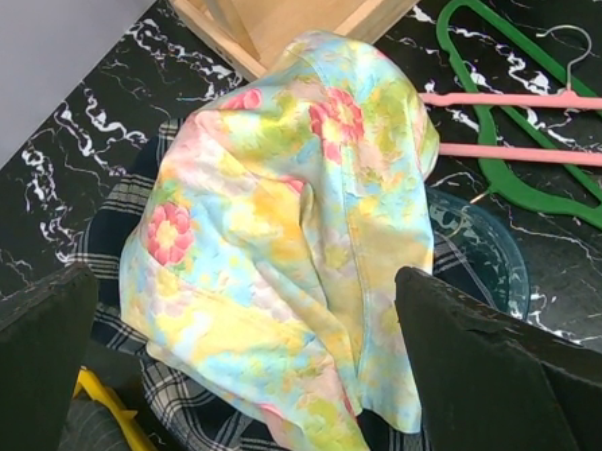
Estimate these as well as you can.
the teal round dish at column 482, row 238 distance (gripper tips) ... 15in.
